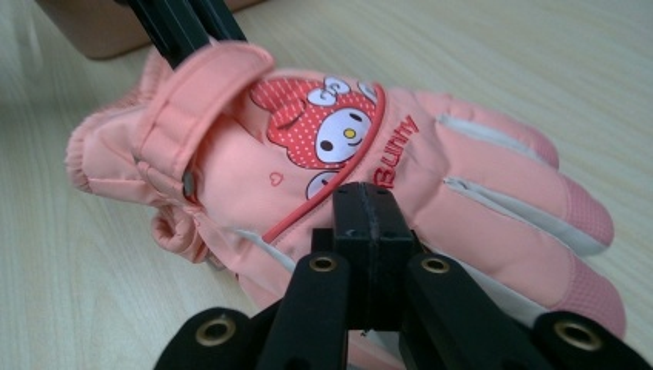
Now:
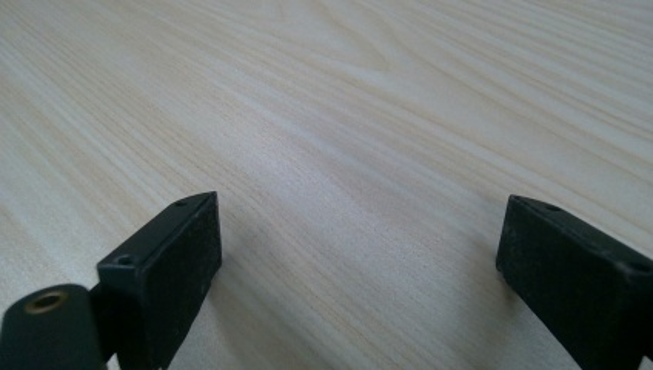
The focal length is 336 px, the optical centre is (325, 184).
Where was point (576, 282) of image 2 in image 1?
on the gripper
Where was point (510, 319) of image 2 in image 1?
out of view
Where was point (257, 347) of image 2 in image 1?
out of view
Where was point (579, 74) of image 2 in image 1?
out of view
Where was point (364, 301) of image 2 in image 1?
out of view
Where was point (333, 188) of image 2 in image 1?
out of view
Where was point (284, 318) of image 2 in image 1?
out of view
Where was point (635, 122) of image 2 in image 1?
out of view
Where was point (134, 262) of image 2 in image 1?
on the gripper
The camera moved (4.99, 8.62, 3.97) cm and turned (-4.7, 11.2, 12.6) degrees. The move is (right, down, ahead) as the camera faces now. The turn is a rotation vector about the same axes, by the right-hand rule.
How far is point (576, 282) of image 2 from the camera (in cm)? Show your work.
Match in image 1: it moves with the camera, so can't triangulate
Depth: about 6.3 cm
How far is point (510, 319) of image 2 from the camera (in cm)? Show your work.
Match in image 1: out of view, so can't triangulate
Depth: about 9.4 cm
